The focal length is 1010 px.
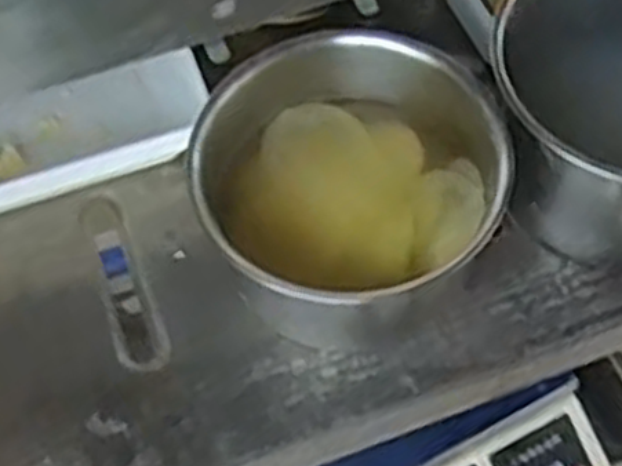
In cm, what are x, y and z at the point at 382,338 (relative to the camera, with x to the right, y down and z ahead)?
(4.2, 6.2, 59.5)

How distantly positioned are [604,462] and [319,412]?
42.5 centimetres

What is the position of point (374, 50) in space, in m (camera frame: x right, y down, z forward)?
(0.036, -0.103, 0.574)

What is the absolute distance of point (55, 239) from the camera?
64.4 centimetres

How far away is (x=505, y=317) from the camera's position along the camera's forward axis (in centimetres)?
60.2

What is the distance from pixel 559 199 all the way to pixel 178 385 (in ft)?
0.817

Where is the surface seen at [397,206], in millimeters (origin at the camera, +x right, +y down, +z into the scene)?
(51, -16, 594)

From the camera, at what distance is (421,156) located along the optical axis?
60.0 cm

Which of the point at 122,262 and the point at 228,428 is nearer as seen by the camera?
the point at 228,428

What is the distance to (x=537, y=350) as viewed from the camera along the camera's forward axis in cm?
60.3

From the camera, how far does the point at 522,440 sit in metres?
0.890

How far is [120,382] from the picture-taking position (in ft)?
1.925

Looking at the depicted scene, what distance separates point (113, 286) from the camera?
0.620 metres

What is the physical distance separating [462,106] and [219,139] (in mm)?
143

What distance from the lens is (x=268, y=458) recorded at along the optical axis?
0.567 meters

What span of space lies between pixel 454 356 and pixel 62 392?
229 millimetres

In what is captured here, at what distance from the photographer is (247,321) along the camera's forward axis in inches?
23.62

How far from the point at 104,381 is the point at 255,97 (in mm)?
189

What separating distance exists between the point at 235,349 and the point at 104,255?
4.27 inches
